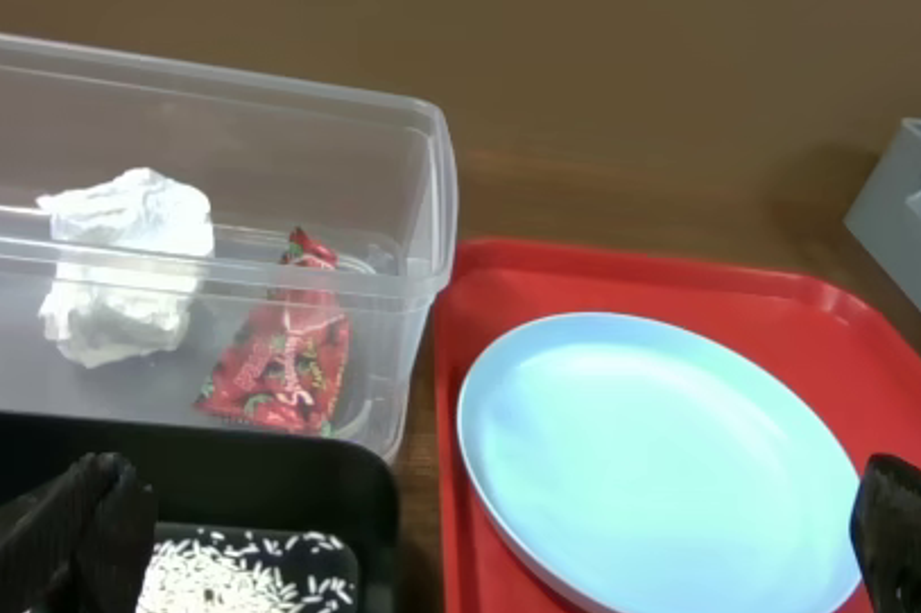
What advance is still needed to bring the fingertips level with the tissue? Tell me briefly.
Roughly 20.1 centimetres ahead of the tips.

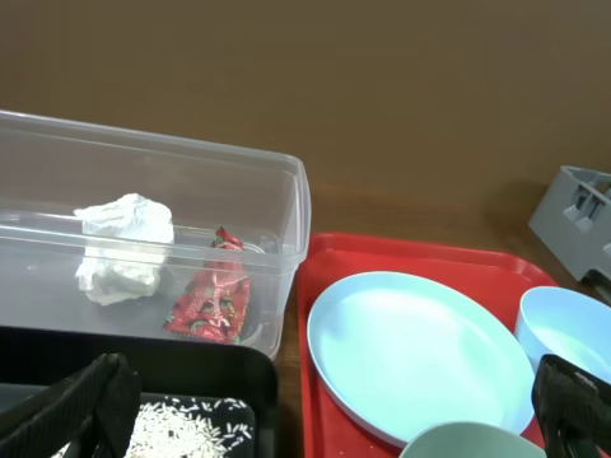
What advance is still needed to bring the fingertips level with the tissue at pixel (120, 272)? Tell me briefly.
Roughly 19.8 centimetres ahead of the tips.

